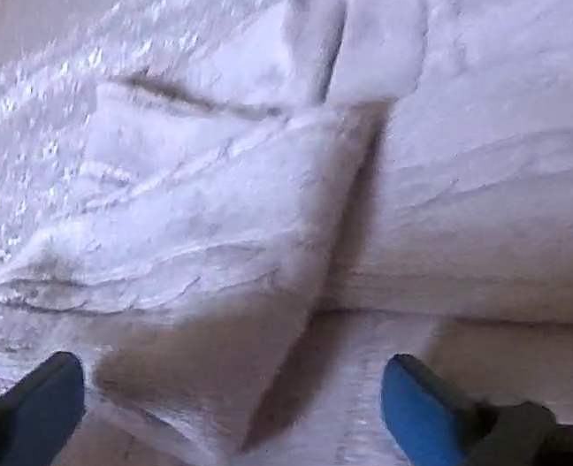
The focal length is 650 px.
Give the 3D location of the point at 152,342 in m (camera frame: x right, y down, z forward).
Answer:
(-0.036, 0.030, 0.176)

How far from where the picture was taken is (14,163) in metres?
0.379

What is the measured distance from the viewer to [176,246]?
23.1 centimetres

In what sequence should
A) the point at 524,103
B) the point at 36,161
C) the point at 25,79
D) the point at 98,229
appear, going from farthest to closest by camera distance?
the point at 25,79 > the point at 36,161 > the point at 98,229 > the point at 524,103

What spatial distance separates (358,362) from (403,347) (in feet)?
0.047

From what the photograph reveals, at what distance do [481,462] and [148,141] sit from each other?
0.819ft

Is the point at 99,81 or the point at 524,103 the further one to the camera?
the point at 99,81

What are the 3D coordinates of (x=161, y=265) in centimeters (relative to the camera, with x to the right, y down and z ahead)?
(-4.2, 1.1, 22.2)

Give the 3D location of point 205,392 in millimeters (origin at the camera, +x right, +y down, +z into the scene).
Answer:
(-21, 42, 171)

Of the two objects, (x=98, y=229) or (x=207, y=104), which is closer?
(x=98, y=229)

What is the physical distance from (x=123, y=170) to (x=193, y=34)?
101 millimetres

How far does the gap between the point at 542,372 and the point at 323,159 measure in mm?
106

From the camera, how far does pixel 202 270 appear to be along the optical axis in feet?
0.693

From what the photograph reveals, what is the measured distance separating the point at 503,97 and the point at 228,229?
10.7cm

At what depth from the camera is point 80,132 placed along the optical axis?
35.6 cm

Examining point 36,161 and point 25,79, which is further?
point 25,79

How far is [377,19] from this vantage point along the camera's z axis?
283mm

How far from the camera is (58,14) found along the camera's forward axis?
19.63 inches

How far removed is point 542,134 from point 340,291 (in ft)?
0.275

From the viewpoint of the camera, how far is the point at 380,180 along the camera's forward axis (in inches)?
9.03

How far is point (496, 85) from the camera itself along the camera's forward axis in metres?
0.228

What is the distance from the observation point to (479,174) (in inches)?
8.26

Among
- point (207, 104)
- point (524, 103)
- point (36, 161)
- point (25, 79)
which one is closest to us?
point (524, 103)
